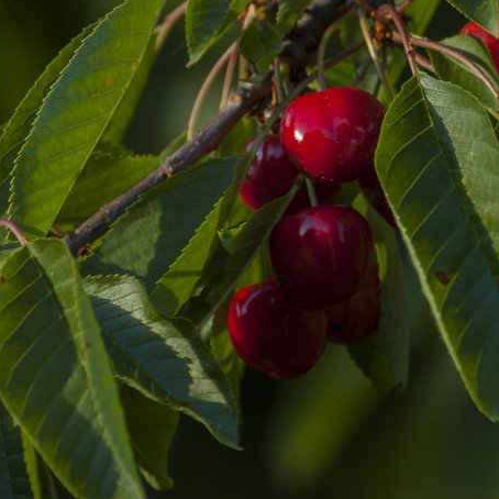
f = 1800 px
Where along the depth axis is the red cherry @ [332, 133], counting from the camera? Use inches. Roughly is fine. The red cherry @ [332, 133] sits about 16 inches away.
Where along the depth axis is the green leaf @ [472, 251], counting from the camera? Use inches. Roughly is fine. The green leaf @ [472, 251] sits about 15 inches away.
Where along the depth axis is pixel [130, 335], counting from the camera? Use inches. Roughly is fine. Pixel [130, 335] sits about 15 inches away.
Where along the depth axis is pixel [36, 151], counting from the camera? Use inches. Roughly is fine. Pixel [36, 151] sits about 16 inches away.
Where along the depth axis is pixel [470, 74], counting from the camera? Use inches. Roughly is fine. Pixel [470, 74] sits about 16 inches away.
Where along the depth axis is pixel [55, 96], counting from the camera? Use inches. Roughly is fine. Pixel [55, 96] sits about 16 inches away.
